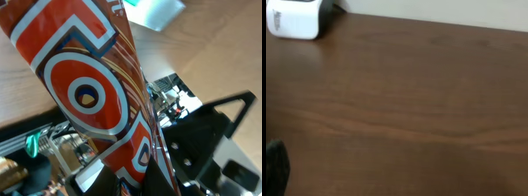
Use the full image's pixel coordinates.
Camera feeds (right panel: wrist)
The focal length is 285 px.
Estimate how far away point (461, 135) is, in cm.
32.4
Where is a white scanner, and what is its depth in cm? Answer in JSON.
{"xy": [298, 3], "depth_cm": 45.9}
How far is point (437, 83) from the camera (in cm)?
40.8
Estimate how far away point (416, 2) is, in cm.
58.4
